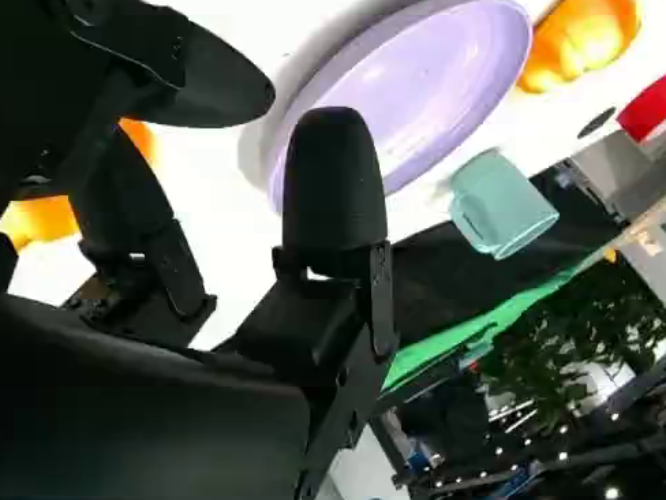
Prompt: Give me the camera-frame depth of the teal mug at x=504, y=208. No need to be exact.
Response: 53 centimetres.

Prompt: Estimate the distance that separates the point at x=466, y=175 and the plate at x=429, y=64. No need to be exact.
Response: 23 centimetres.

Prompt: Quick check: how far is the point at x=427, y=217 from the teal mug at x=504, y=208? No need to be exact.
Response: 12 centimetres.

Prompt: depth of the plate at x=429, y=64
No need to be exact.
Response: 34 centimetres.

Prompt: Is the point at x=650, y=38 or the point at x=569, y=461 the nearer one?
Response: The point at x=650, y=38.

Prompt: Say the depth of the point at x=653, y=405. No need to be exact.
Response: 380 centimetres.

